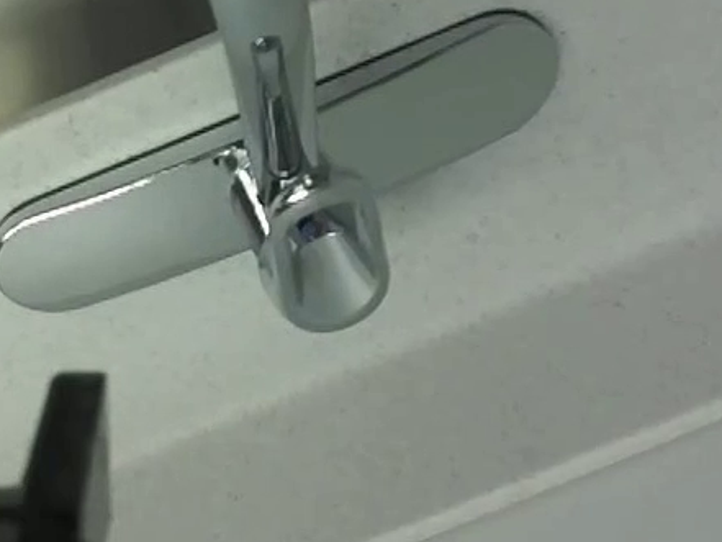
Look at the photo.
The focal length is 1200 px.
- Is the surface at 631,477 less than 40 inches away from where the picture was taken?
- Yes.
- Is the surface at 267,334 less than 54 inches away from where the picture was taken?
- Yes.
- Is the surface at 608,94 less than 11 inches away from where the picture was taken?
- No.
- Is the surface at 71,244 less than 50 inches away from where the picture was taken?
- Yes.
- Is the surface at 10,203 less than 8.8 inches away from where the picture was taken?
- No.
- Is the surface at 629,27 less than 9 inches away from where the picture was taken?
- No.
